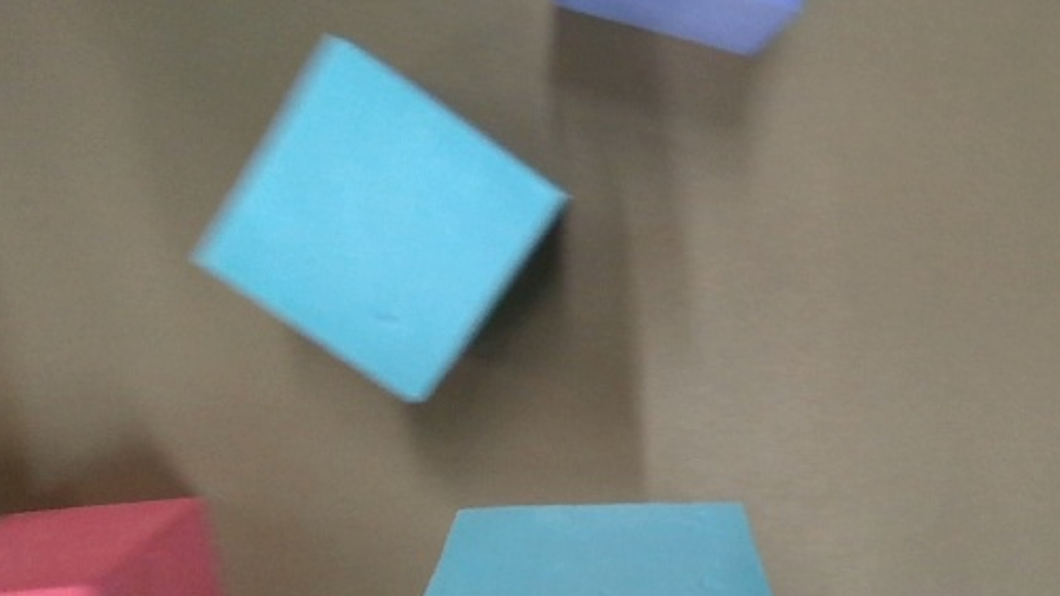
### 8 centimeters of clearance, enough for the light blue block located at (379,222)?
yes

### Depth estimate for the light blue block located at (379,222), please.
~18.6 centimeters

